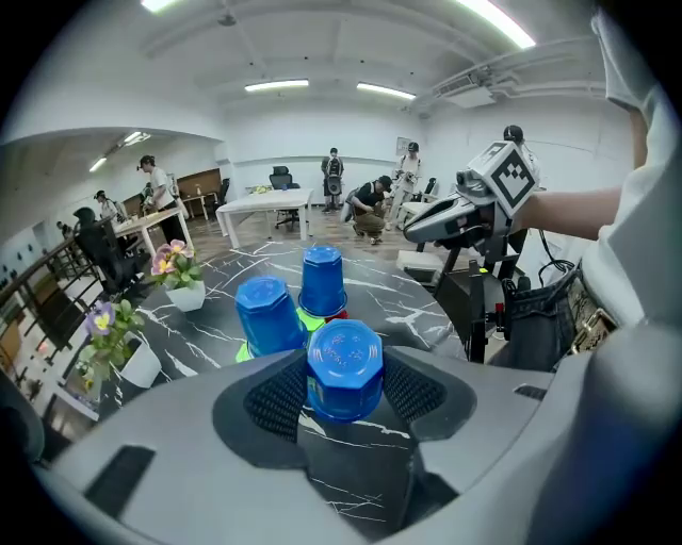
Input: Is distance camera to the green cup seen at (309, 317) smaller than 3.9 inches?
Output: No
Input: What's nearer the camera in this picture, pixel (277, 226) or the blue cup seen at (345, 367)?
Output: The blue cup seen at (345, 367)
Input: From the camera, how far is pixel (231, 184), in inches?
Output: 147.0 inches
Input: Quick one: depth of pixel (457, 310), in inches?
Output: 31.6 inches
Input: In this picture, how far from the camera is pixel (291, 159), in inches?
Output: 143.8 inches
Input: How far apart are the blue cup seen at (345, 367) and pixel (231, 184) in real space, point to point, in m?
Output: 5.453 meters
